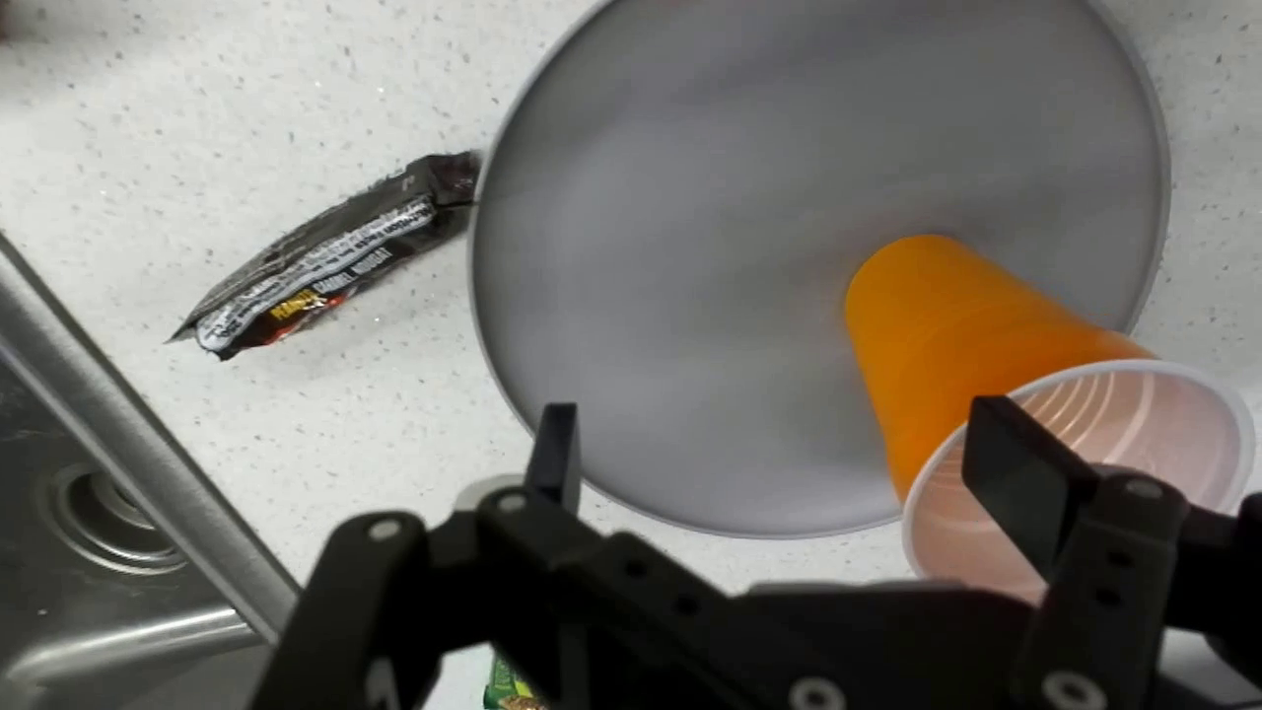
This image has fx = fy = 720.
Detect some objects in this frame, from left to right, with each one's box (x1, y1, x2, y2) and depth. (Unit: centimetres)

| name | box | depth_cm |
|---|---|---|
| stainless steel sink | [0, 236, 298, 710] | 59.0 |
| black snack bar wrapper | [173, 152, 480, 360] | 26.7 |
| gray round plate | [471, 0, 1168, 536] | 27.8 |
| orange plastic cup | [844, 235, 1253, 598] | 22.3 |

